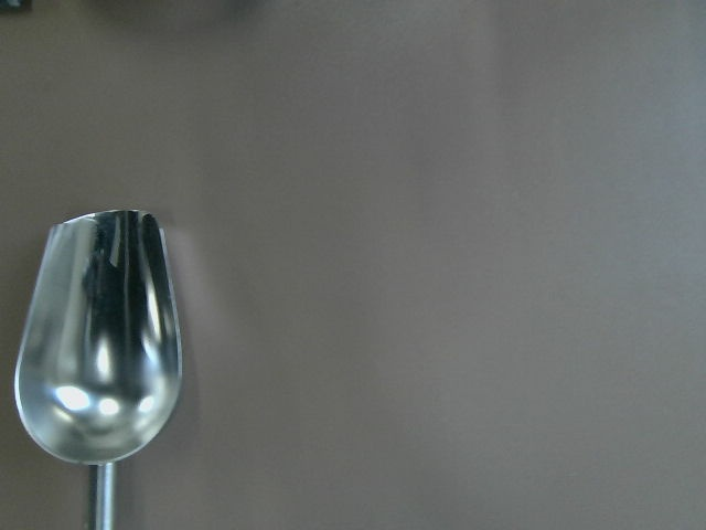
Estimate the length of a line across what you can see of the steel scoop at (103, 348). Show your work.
True size ≈ 16.0 cm
Endpoints: (79, 462), (134, 211)
Size in pixels = √((134 − 79)² + (462 − 211)²) = 257 px
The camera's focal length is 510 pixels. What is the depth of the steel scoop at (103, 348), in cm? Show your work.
Depth = focal length × true size / size in pixels = 510 × 16.0 / 257 = 31.8 cm
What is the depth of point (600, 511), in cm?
32.1
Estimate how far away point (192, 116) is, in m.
0.322
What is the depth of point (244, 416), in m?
0.329
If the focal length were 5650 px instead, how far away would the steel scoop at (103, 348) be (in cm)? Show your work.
Depth = focal length × true size / size in pixels = 5650 × 16.0 / 257 = 351.8 cm
